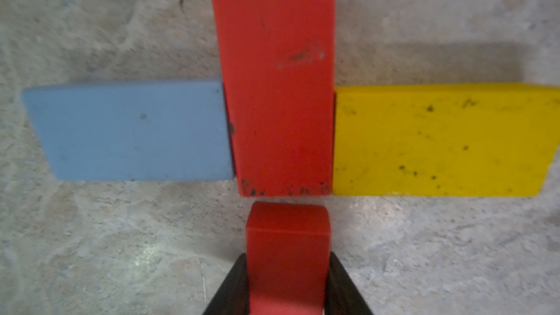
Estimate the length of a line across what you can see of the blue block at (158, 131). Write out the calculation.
Physical size ≈ 5.9 cm
Endpoints: (37, 135), (227, 129)
Size in the image = sqrt((227 - 37)^2 + (135 - 129)^2) = 190 px
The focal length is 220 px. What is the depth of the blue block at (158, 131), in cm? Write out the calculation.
Distance from the camera = focal length * physical size / size in the image = 220 * 5.9 / 190 = 6.8 cm
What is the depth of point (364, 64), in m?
0.066
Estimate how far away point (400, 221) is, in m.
0.083
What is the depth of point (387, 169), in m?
0.063
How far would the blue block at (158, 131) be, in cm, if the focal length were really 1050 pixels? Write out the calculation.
Distance from the camera = focal length * physical size / size in the image = 1050 * 5.9 / 190 = 32.6 cm
